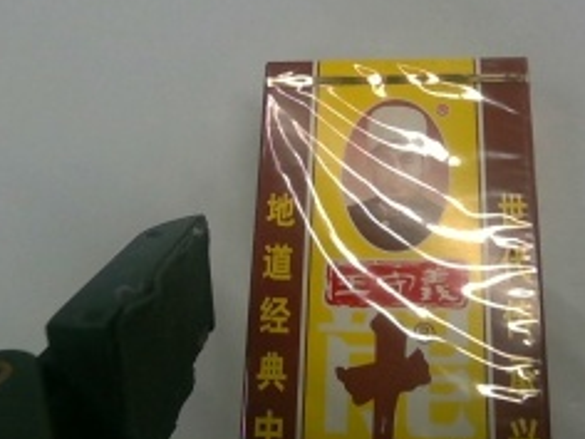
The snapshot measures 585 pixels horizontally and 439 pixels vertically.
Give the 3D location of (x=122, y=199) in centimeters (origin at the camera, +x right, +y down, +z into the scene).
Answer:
(-4.6, -0.5, 15.3)

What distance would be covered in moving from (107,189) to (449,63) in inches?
3.82

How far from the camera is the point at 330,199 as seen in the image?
111mm

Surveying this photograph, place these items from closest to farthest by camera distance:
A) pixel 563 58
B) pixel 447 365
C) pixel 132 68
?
pixel 447 365
pixel 563 58
pixel 132 68

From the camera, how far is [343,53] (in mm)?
151

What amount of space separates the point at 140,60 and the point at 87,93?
1.8cm

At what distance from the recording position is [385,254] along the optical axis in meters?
0.11

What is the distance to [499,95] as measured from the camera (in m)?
0.11

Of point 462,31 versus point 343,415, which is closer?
point 343,415

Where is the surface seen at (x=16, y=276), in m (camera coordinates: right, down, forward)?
(-0.073, 0.015, 0.154)

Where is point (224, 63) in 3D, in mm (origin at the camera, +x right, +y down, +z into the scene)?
(-19, -45, 158)

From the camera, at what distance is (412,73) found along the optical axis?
115mm

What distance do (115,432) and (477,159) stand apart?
0.08m

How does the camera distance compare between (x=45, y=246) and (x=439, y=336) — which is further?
(x=45, y=246)

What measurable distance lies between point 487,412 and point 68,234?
0.12 meters

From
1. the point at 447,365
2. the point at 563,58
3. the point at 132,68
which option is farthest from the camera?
the point at 132,68

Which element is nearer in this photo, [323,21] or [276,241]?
[276,241]

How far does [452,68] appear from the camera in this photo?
0.11m

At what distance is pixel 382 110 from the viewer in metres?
0.11

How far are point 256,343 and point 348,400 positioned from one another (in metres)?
0.02

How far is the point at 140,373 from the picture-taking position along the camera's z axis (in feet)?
0.23

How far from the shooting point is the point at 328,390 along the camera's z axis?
103 mm

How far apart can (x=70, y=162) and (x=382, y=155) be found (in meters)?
0.09
